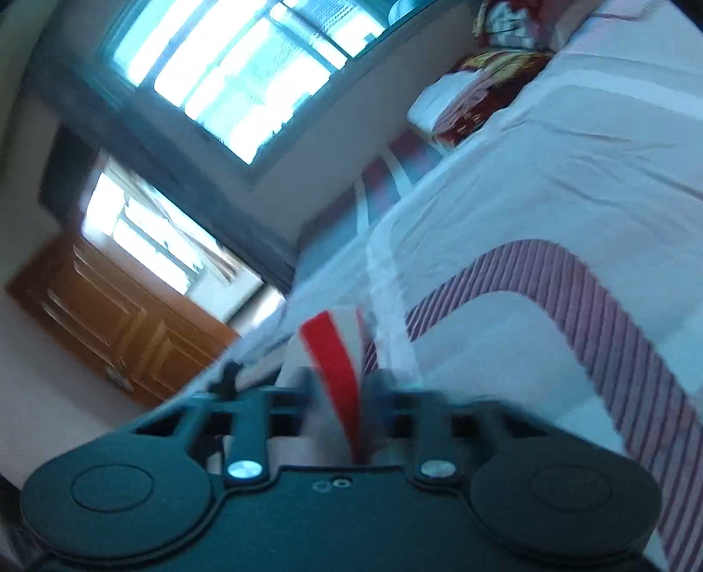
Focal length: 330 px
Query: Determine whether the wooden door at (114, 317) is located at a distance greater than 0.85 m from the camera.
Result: Yep
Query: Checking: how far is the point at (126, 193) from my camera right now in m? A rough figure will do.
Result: 3.1
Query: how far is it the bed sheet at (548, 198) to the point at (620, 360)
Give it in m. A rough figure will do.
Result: 0.1
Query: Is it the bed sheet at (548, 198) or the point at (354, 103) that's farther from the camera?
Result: point at (354, 103)
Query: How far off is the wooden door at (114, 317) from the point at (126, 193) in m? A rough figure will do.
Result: 2.2
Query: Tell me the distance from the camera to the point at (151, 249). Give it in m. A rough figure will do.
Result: 3.5
